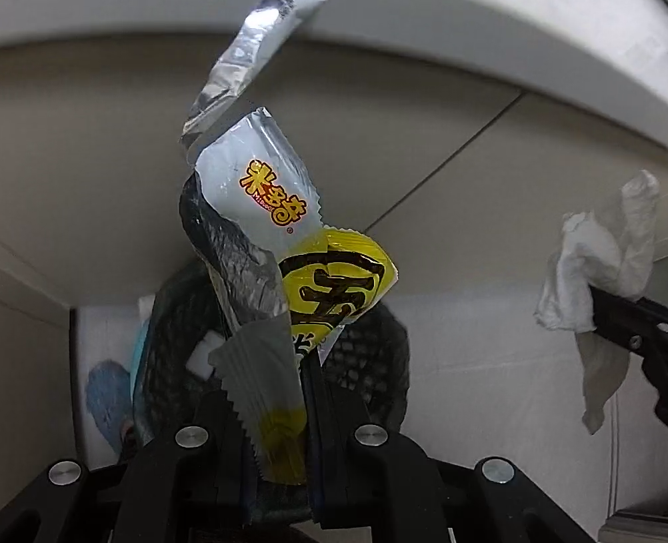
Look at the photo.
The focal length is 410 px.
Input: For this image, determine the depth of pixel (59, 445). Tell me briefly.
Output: I'd estimate 21.6 inches.
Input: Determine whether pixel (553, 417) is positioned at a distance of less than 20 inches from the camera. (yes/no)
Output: No
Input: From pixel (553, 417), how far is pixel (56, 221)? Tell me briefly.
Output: Approximately 52.8 inches.
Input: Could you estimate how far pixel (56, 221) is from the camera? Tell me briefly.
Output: It's 11.5 inches away.
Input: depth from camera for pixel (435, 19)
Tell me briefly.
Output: Estimated at 5.0 inches.
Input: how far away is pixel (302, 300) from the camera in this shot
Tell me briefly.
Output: 4.8 inches.
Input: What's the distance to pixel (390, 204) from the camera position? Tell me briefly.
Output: Somewhere near 14.3 inches.
